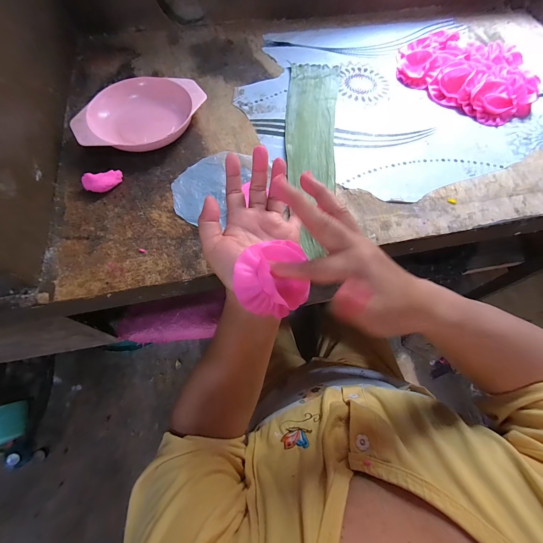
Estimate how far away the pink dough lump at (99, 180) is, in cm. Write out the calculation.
Opposite edges: (81, 183), (123, 178)
Physical size ≈ 5.6 cm
Size in pixels = √((123 - 81)² + (183 - 178)²) = 42 px
Focal length ≈ 270 px
Depth = focal length · physical size / size in pixels = 270 · 5.6 / 42 = 36.0 cm
